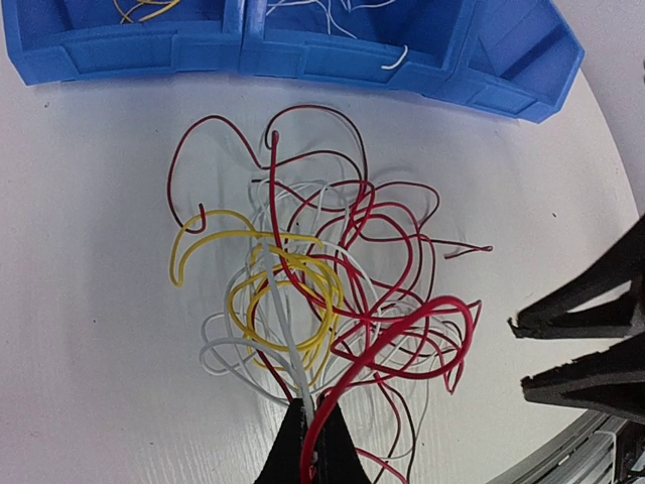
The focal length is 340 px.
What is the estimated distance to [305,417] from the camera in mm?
83

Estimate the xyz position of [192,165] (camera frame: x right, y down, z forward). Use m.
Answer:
(-0.076, -0.045, 0.207)

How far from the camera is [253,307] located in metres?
0.181

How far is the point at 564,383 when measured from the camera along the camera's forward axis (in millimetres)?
94

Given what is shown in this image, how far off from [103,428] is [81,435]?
0.016m

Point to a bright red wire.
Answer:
[325,406]

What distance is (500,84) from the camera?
0.241 m

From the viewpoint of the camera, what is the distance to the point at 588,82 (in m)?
0.474

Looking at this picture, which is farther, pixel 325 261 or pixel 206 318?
pixel 325 261

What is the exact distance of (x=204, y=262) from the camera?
7.64 inches

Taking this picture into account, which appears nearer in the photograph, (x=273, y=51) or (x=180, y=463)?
(x=180, y=463)

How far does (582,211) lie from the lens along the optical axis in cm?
32.3

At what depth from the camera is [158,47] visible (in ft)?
0.563

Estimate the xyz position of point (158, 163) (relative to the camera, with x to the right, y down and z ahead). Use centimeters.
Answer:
(-9.8, -4.7, 20.0)

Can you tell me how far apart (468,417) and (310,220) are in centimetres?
18.8

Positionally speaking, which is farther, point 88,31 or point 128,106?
point 128,106

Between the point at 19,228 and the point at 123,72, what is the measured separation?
121 mm

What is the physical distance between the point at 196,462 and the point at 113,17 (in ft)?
1.089
